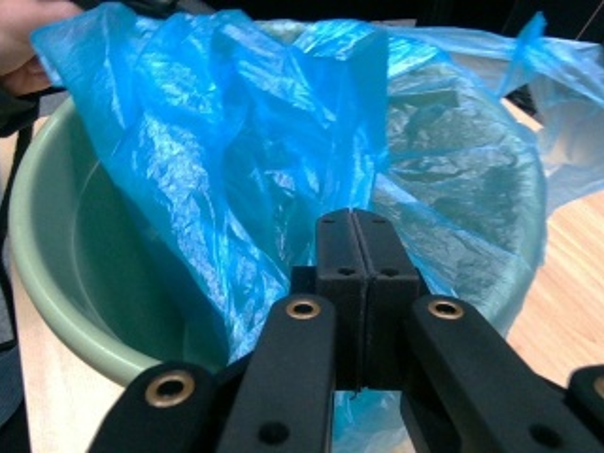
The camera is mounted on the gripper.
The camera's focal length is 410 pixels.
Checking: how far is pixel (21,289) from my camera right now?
about 14.1 inches

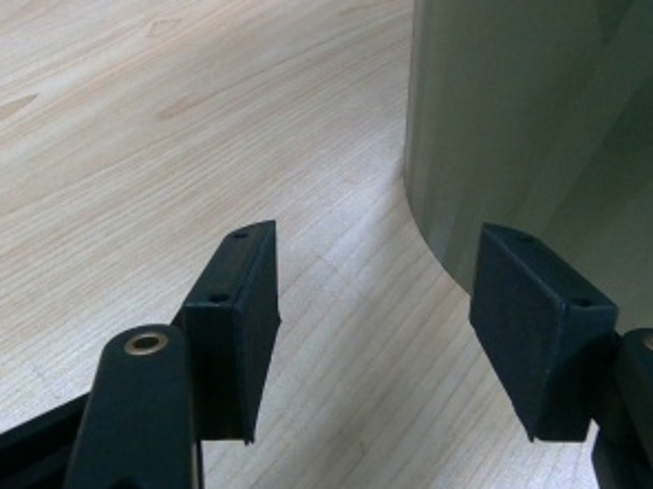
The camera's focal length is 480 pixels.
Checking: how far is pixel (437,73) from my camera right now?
about 5.1 inches

